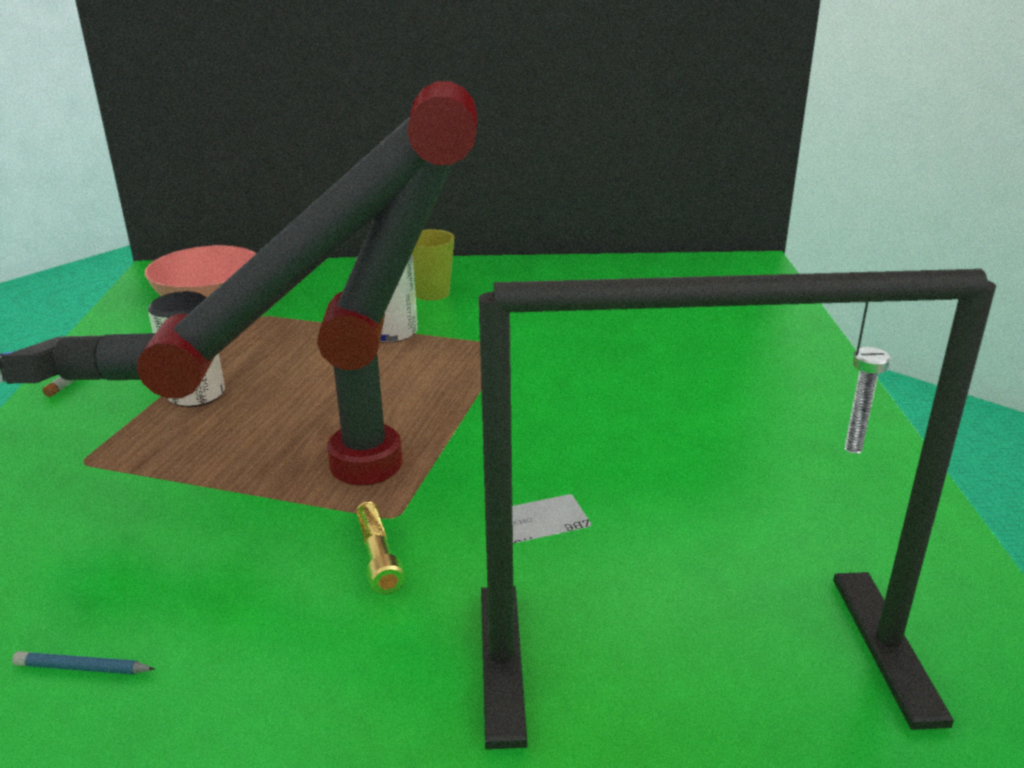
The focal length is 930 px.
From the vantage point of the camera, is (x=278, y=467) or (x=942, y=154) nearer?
(x=278, y=467)

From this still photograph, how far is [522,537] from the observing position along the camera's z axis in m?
0.86

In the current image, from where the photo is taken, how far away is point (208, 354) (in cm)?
84.7

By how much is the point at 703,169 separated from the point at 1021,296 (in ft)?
5.50

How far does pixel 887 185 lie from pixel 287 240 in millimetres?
2437

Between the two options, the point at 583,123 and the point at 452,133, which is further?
the point at 583,123

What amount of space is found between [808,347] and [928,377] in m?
1.97

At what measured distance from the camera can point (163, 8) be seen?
4.354 feet

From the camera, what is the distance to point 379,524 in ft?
2.78

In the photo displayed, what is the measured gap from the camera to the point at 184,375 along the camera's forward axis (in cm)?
83.7

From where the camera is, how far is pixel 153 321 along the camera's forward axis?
1.03 m

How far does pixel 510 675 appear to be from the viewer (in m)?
0.70

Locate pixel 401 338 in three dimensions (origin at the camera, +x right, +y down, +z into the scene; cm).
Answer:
(-14.6, -6.0, 121.9)

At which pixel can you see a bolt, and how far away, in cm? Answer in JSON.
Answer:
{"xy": [864, 393], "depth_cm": 61.5}

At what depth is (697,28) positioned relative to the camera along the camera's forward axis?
135.1 cm

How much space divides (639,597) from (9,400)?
788 mm

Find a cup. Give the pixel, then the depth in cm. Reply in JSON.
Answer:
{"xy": [433, 264], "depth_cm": 130.7}

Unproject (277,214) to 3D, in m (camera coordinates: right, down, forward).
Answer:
(-0.375, -0.271, 1.479)

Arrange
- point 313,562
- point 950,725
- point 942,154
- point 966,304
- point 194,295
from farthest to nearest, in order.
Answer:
point 942,154
point 194,295
point 313,562
point 950,725
point 966,304
